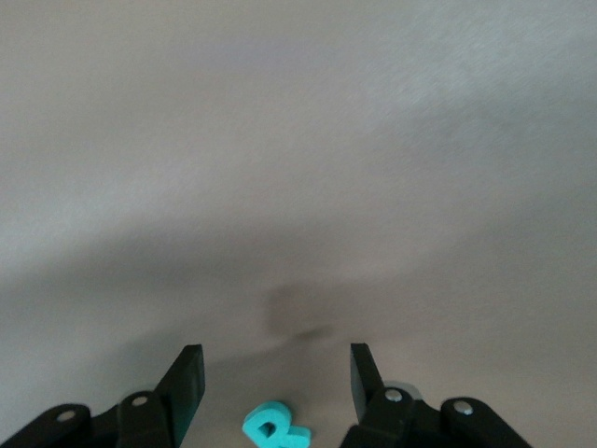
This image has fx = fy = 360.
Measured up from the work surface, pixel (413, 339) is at 0.0 cm.
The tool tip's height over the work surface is 3.8 cm.
